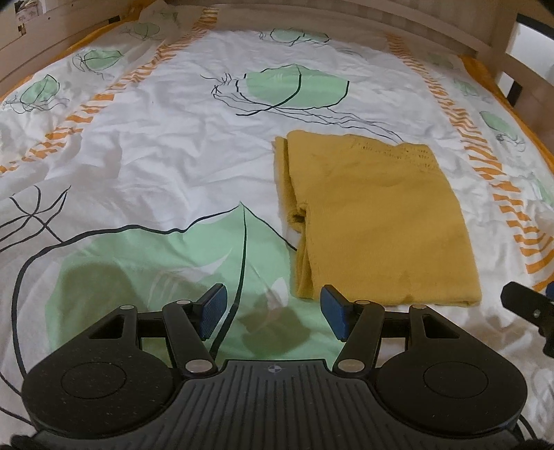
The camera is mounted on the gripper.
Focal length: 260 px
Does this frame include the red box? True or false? false
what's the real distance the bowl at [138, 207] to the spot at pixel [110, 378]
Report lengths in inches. not found
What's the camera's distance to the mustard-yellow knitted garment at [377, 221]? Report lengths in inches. 9.4
